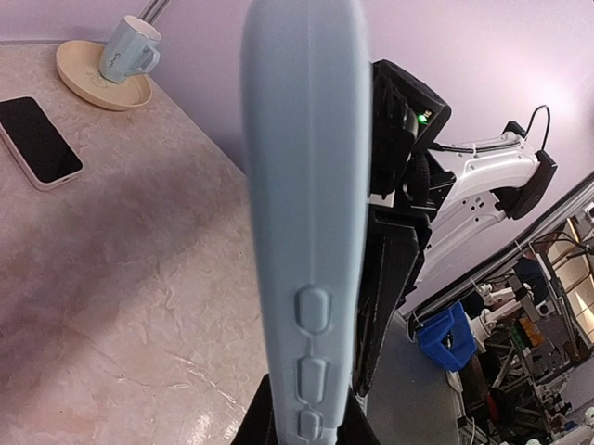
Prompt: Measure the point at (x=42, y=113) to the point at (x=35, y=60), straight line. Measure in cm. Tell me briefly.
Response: Measured point to point, the point at (x=42, y=113) and the point at (x=35, y=60) are 16.1 centimeters apart.

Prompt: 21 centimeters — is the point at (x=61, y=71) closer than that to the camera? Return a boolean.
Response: False

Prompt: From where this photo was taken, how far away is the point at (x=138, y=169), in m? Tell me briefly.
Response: The distance between the lens and the point at (x=138, y=169) is 0.430 meters.

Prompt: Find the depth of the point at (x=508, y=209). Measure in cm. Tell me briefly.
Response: The camera is separated from the point at (x=508, y=209) by 43.2 centimeters.

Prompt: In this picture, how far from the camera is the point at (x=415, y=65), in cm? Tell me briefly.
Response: The camera is separated from the point at (x=415, y=65) by 59.2 centimeters.

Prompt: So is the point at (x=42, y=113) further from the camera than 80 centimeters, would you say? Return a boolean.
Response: False

